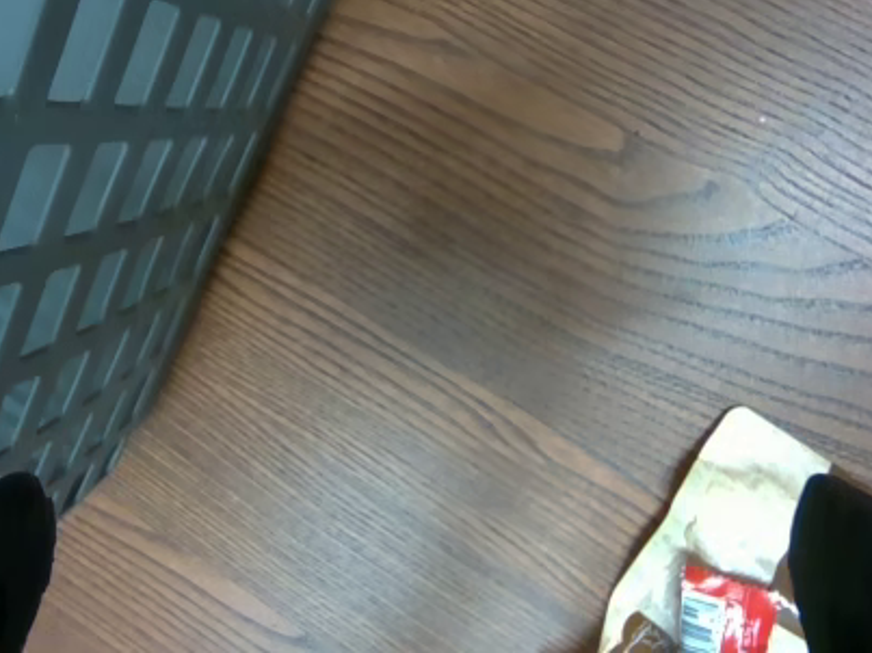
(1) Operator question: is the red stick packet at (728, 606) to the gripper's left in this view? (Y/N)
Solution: N
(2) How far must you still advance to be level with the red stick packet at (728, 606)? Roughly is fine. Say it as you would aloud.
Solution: thirteen centimetres
